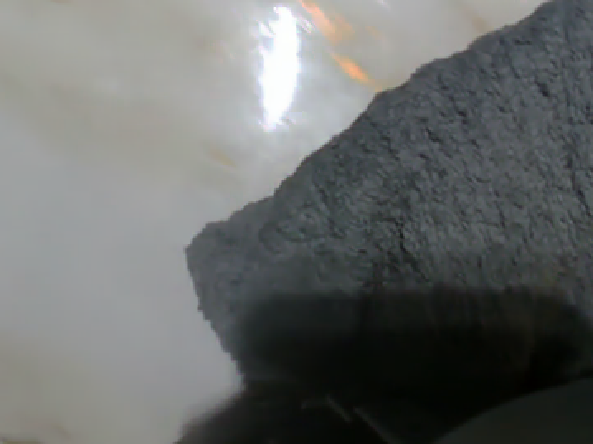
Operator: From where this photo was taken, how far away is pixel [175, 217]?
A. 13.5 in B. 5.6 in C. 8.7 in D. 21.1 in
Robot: C
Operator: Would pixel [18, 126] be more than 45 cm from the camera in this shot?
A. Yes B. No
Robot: B
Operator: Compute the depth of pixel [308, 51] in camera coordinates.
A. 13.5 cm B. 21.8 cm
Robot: B
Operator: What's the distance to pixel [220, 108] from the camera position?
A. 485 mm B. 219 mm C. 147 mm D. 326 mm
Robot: B
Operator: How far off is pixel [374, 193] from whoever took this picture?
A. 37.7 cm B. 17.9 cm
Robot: B
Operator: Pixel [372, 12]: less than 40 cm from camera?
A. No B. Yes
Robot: B
